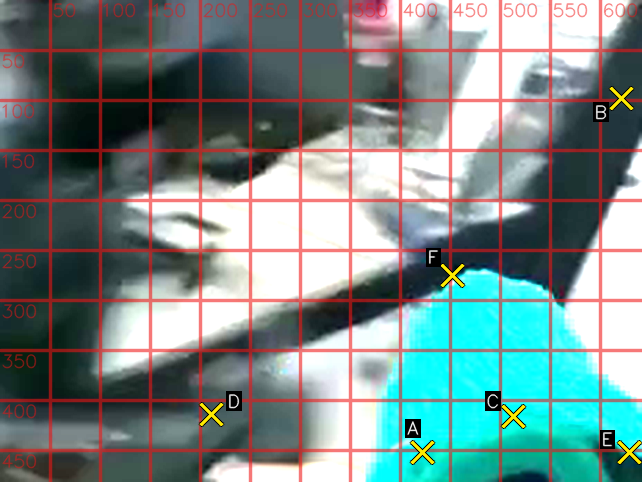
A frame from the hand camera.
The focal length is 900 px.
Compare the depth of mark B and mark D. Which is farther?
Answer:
That's mark B.
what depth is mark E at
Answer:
That's 3.2 inches.
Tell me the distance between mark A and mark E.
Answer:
They're about 0.8 inches apart.
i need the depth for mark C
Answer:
Approximately 3.3 inches.
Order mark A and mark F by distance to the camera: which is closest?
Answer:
Pretty sure it's mark A.
